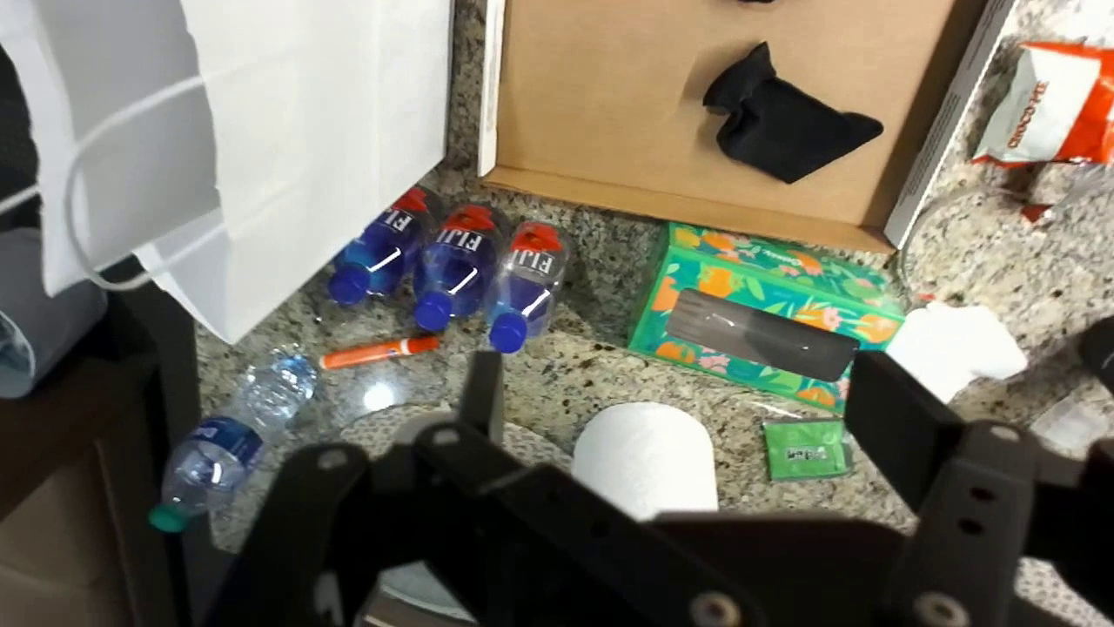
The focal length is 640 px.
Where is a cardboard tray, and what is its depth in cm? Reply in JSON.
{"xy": [601, 68], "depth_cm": 57.4}
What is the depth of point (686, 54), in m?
0.557
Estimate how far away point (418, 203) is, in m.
0.626
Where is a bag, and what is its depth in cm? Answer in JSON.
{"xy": [238, 175], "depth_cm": 32.7}
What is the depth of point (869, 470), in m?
0.626
